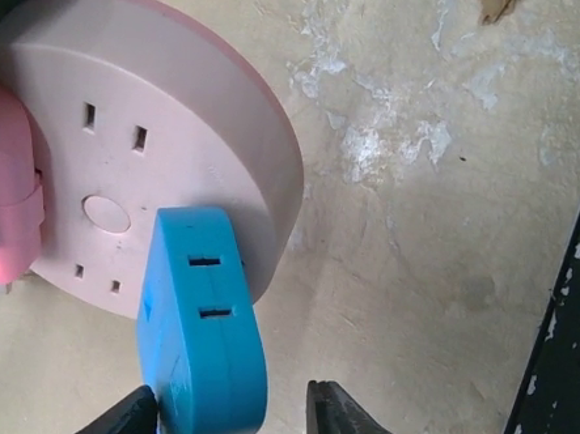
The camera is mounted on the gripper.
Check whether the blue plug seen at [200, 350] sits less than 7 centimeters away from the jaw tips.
yes

